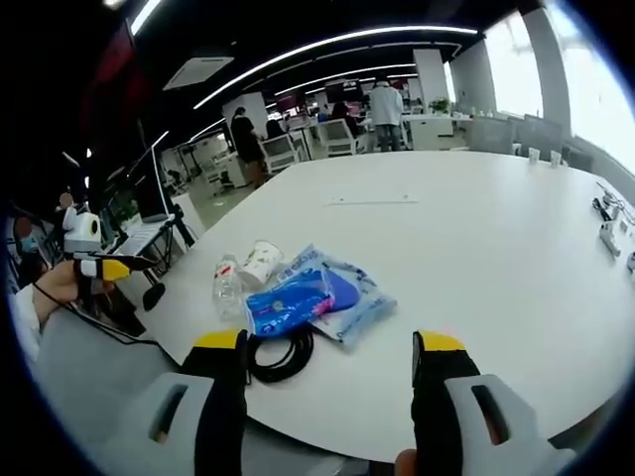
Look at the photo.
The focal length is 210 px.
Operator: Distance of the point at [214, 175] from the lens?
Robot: 430.6cm.
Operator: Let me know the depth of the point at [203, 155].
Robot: 483.9cm.
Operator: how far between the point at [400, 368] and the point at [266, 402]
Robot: 18.2cm.
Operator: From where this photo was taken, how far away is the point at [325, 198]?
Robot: 68.2cm.
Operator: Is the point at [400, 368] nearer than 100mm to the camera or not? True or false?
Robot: False.
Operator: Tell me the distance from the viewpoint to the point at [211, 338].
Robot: 8.2cm.
